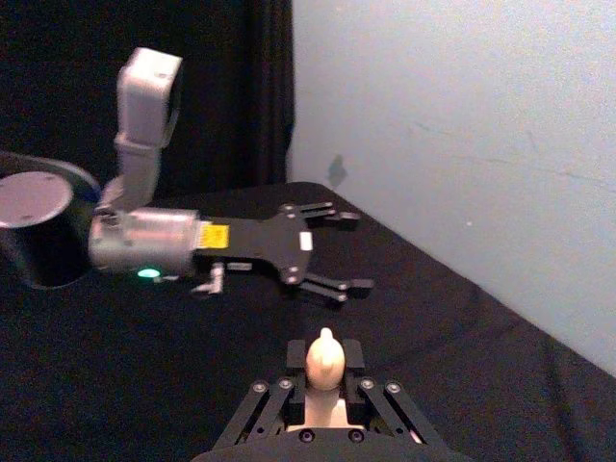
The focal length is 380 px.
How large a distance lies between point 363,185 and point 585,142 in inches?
14.99

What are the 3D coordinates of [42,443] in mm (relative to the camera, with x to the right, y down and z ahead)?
(-197, 159, 282)

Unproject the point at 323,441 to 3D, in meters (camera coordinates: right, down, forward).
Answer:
(0.005, 0.054, 0.096)

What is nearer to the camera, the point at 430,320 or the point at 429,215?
the point at 430,320

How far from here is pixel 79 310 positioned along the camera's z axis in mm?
419

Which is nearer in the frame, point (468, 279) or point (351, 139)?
point (468, 279)

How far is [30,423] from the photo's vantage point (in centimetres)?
29.4

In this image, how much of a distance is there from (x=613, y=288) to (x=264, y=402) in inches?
15.84

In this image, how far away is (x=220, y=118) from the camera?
0.89 metres

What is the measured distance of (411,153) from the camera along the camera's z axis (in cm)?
58.6

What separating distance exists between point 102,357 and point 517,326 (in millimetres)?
447

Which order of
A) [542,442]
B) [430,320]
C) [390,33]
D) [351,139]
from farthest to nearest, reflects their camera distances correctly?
[351,139]
[390,33]
[430,320]
[542,442]

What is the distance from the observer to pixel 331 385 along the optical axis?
145 mm

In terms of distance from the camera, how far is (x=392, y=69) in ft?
1.93

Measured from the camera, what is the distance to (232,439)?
0.11 meters

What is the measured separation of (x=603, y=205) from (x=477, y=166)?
5.84 inches

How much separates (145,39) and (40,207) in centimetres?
62.1

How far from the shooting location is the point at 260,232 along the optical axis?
0.33 m

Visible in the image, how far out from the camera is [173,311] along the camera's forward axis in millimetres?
433

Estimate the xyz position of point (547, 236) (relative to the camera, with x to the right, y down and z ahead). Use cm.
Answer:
(27.1, 0.6, 42.2)

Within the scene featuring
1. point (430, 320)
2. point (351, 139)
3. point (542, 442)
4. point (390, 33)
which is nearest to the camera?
point (542, 442)

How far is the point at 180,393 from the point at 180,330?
84 mm

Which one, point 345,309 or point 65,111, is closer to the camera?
point 345,309
